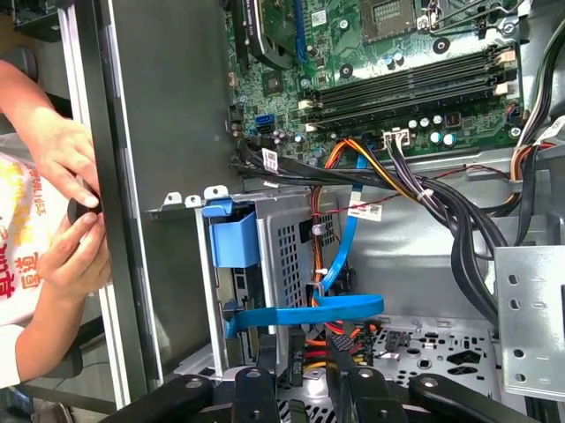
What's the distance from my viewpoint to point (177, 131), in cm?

The depth is 27.5 centimeters.

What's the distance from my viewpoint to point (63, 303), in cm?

The depth is 51.7 centimeters.

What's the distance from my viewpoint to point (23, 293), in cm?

The depth is 64.2 centimeters.

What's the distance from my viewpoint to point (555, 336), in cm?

The depth is 13.1 centimeters.

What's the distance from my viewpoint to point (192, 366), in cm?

The depth is 24.4 centimeters.

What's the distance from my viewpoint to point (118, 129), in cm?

The depth is 21.9 centimeters.

